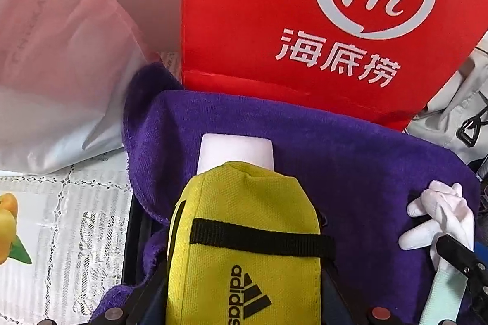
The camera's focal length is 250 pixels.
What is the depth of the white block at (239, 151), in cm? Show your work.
Actual size ≈ 5.0 cm
Edges: (199, 153), (273, 151)
Size in the image = √((273 − 199)² + (153 − 151)²) = 74 px
Depth = focal length × actual size / size in the image = 250 × 5.0 / 74 = 16.9 cm
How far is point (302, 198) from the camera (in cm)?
11.7
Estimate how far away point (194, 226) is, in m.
0.099
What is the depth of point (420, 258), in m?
0.202
